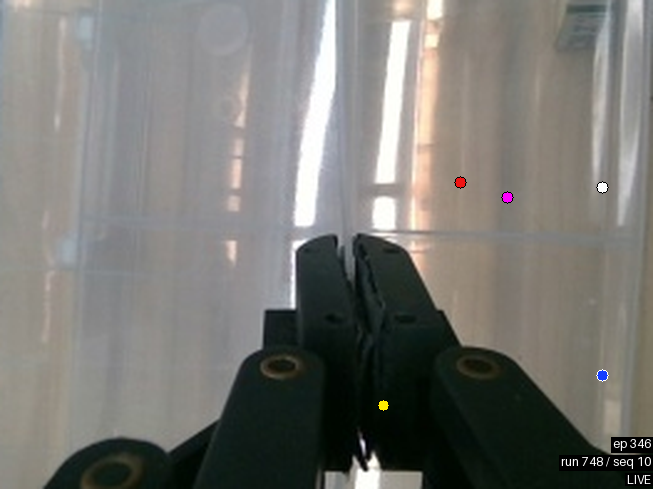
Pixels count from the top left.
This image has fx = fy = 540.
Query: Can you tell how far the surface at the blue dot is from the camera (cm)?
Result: 27
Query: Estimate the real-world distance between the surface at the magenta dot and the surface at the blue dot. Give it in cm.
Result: 10
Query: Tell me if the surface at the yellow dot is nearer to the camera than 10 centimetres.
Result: Yes
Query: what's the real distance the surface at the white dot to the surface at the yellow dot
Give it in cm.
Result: 23
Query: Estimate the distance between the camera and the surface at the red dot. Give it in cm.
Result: 29
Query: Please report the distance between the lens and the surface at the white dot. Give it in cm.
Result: 27
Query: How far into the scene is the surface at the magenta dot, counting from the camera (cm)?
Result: 28
